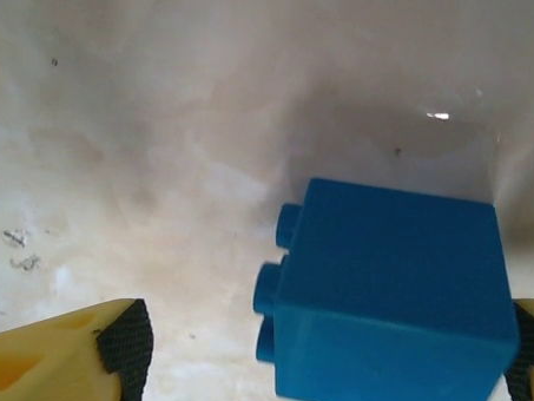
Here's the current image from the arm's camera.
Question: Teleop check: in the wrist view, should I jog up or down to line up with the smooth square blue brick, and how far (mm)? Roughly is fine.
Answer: up 19 millimetres

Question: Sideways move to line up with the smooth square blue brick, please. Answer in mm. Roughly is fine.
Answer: right 9 millimetres

